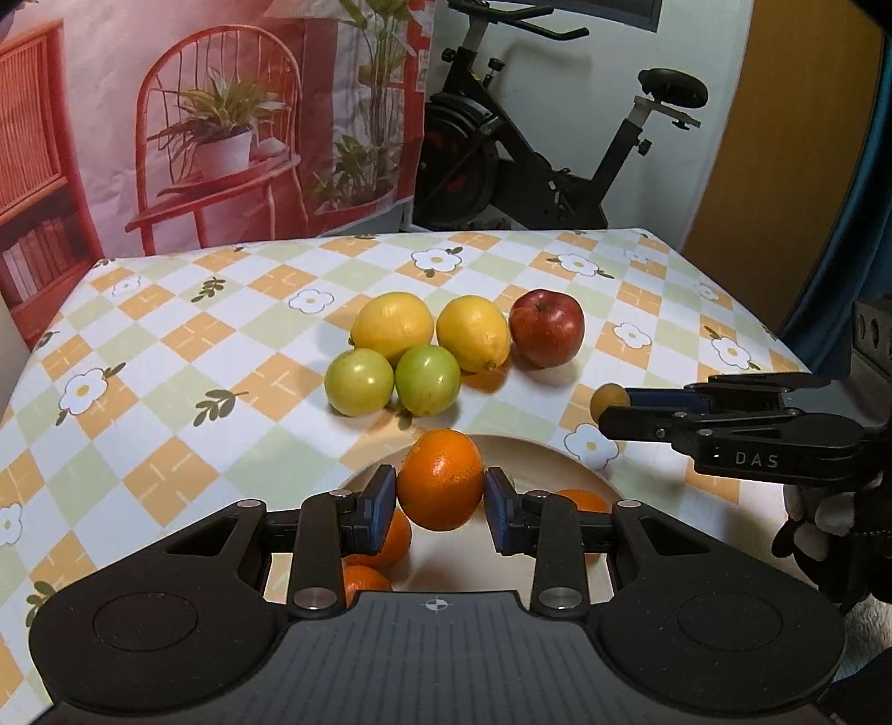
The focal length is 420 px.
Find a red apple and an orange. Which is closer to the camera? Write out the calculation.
Red apple: at (546, 320), depth ≈ 30.6 cm
Orange: at (441, 474), depth ≈ 14.7 cm
Compare the depths: 14.7 < 30.6
Closer: orange
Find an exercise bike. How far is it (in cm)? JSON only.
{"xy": [463, 174], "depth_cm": 130.1}
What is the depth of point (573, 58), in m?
1.081
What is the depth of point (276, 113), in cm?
73.8
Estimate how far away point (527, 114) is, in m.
1.299
